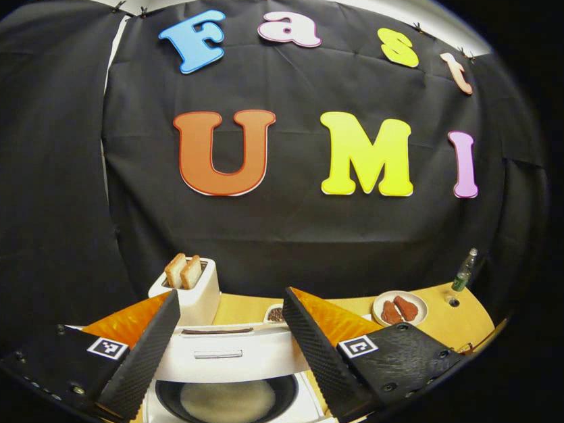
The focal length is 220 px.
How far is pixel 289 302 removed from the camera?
0.142 meters

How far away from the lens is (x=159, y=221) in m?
0.607

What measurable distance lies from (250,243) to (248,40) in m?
0.780

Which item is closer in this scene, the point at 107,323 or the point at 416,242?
the point at 107,323

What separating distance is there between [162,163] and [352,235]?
655 millimetres

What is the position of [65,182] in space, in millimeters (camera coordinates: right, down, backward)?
(-599, -87, -370)

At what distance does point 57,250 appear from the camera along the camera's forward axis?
0.350 m

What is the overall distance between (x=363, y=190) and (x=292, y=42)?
0.608m

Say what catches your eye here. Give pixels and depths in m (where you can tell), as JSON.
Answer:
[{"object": "toaster", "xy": [191, 295], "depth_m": 0.387}, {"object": "dark inner pot", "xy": [227, 399]}]

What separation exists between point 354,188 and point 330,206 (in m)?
0.099

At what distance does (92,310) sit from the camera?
0.447 metres

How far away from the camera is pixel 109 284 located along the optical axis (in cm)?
53.4

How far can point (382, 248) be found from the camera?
672 mm

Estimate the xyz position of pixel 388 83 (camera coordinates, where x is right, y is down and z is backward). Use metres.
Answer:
(0.400, -0.480, -0.555)

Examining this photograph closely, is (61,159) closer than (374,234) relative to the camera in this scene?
Yes

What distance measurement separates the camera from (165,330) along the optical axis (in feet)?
0.320

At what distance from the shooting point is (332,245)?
0.665m

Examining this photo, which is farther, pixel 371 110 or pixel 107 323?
pixel 371 110
